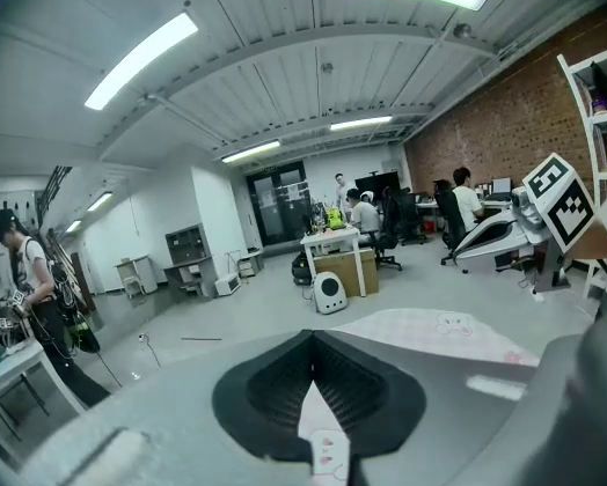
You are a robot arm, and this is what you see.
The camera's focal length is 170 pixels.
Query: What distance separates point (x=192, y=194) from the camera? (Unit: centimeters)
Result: 279.1 cm
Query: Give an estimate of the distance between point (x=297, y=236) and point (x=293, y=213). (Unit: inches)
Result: 26.0 in
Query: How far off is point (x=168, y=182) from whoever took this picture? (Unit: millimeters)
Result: 2784 mm
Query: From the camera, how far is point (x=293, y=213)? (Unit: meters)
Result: 4.895 m
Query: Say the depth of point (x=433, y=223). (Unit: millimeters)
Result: 3626 mm
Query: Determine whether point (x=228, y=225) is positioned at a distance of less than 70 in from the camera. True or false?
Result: false
